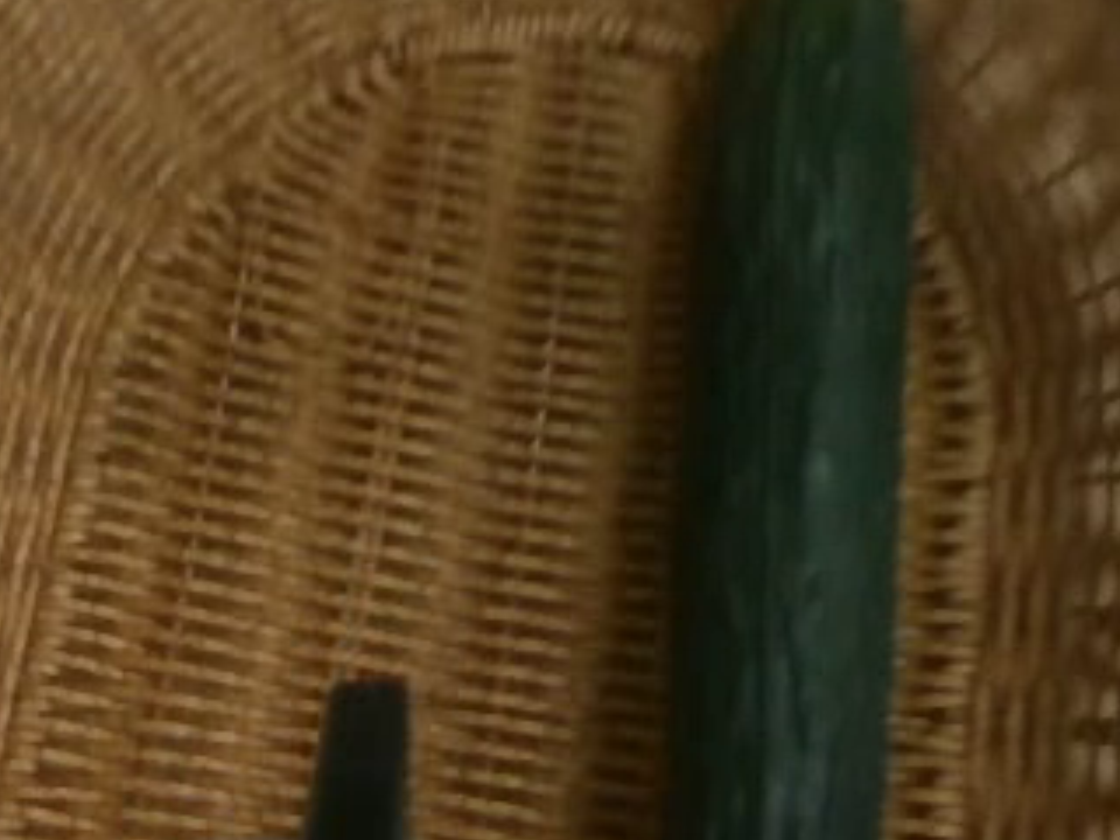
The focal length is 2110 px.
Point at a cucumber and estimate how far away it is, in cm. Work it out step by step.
Location: (796, 544)
Endpoints: (679, 496), (899, 505)
Span in pixels = sqrt((899 - 679)^2 + (505 - 496)^2) = 220 px
Actual span ≈ 3.6 cm
Depth = focal length * actual span / span in pixels = 2110 * 3.6 / 220 = 34.5 cm
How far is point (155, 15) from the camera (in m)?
0.403
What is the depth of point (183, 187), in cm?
41.1
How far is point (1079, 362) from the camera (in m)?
0.367
